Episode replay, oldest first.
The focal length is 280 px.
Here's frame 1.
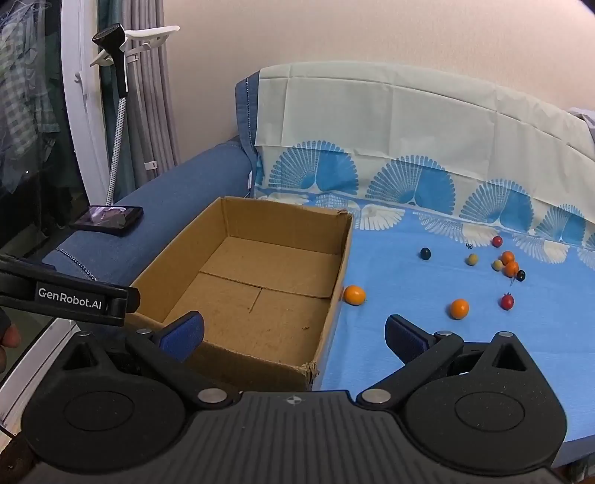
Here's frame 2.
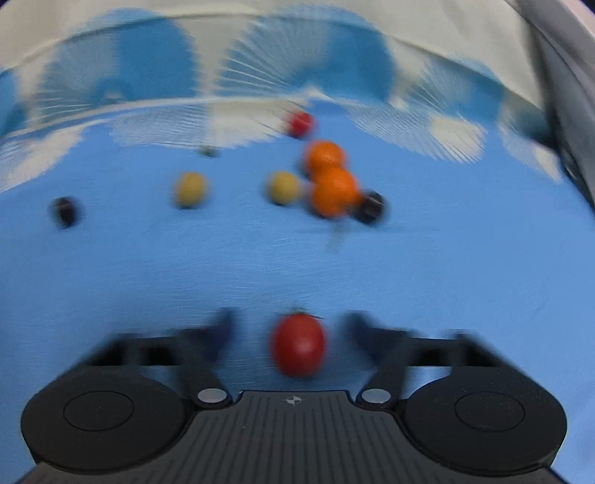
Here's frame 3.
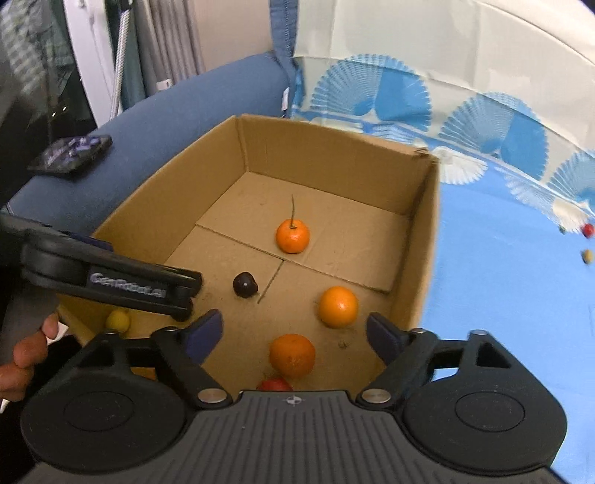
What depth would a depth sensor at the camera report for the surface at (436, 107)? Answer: Looks like 471 millimetres.
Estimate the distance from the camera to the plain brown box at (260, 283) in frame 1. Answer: Roughly 511 millimetres from the viewpoint.
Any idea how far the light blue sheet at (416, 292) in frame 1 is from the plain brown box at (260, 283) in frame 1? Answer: Looks like 308 millimetres.
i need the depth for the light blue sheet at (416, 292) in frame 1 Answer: Depth: 518 millimetres.
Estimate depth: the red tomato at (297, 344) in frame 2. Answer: It's 131 millimetres away.
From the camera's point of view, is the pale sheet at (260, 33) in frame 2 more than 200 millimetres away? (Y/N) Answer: Y
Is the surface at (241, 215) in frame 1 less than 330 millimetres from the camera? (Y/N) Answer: N
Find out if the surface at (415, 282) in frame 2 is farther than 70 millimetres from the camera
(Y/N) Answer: Y
